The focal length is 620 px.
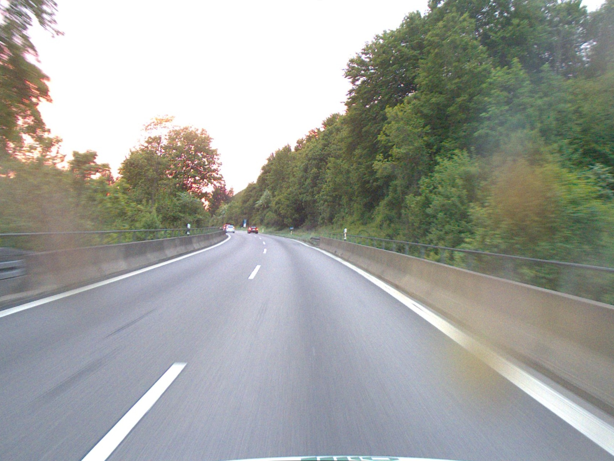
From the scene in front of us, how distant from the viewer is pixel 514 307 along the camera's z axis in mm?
8479

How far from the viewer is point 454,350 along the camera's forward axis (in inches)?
311

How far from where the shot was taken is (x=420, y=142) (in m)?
46.6

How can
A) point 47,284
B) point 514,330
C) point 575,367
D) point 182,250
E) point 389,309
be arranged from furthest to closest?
1. point 182,250
2. point 47,284
3. point 389,309
4. point 514,330
5. point 575,367

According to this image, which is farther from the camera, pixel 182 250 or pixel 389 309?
pixel 182 250

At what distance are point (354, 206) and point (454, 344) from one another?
61.7 meters

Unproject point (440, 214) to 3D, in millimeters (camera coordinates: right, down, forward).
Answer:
(7924, -874, 36682)

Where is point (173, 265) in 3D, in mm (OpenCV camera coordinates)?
(-4981, 1227, 23200)

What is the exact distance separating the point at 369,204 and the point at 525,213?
44040mm

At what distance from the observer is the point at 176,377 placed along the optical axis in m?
6.40

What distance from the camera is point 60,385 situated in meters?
6.09

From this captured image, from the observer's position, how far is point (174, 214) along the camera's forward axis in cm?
7802

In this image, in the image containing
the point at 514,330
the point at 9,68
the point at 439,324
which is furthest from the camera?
the point at 9,68

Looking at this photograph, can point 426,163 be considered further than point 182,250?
Yes

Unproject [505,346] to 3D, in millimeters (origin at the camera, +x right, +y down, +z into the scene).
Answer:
(2633, 1470, 8204)

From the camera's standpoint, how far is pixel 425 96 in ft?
157

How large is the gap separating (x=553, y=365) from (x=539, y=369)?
254 mm

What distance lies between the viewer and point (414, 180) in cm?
4701

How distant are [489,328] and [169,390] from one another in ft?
16.2

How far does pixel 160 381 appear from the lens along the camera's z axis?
20.3 feet

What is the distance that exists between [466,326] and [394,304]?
2804 mm

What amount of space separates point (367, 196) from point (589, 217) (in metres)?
45.5

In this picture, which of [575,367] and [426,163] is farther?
[426,163]
